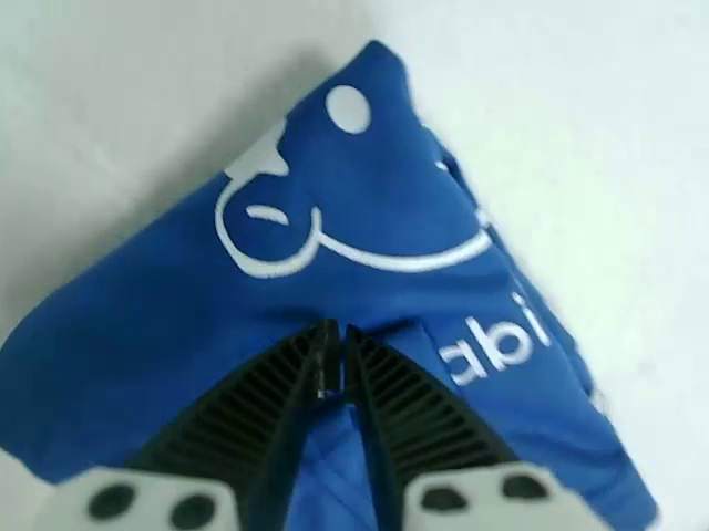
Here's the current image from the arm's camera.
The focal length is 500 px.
So how far away from us is the blue shirt at (167, 321) in this picture? Answer in a sentence.
By my estimate, the blue shirt at (167, 321) is 14.1 cm from the camera.

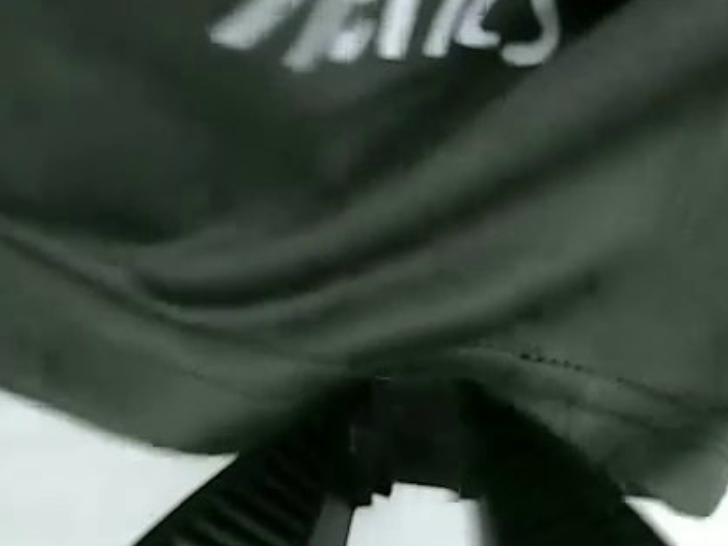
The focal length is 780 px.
So how far away from us is pixel (600, 292) in this picture? Answer in a sentence.
By my estimate, pixel (600, 292) is 12.1 cm from the camera.

